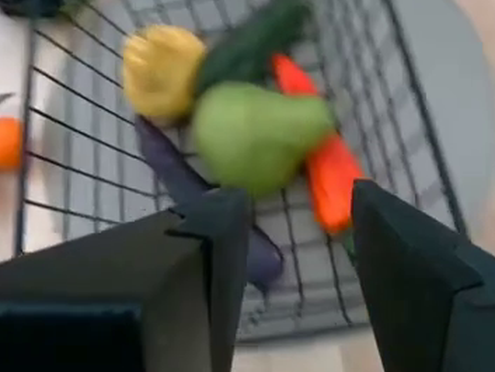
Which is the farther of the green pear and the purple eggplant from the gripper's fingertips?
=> purple eggplant
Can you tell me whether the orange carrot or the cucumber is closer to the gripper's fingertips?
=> orange carrot
